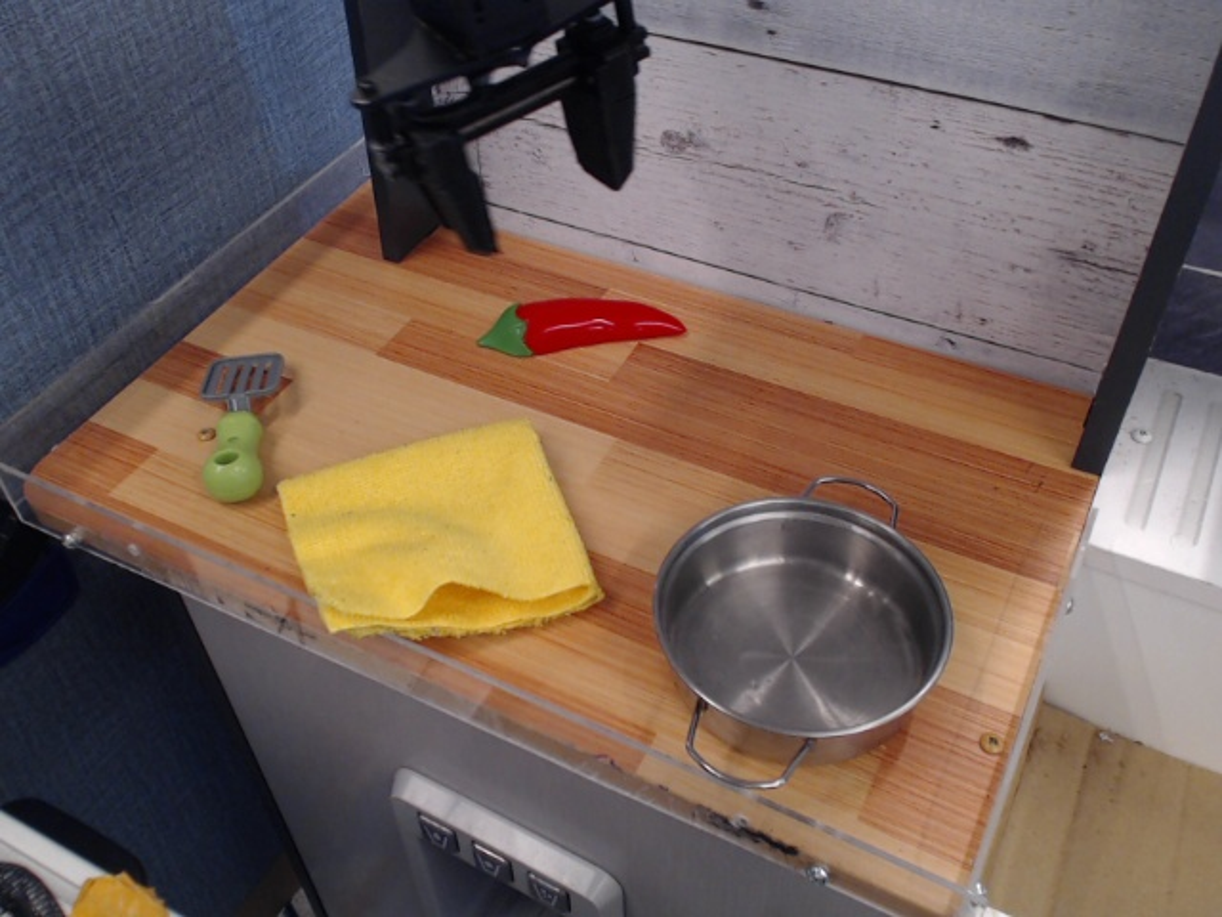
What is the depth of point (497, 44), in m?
0.355
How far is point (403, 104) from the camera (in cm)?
36.6
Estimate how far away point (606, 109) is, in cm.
38.7
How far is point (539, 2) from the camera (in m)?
0.355
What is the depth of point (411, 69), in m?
0.357
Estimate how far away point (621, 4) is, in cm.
38.2
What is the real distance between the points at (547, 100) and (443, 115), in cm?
3.6
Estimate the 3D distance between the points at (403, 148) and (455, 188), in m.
0.020
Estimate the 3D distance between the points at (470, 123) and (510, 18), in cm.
3.6
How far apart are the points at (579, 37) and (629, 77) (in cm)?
2.1
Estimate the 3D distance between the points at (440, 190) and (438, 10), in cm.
5.4
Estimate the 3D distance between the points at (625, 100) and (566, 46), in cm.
2.7
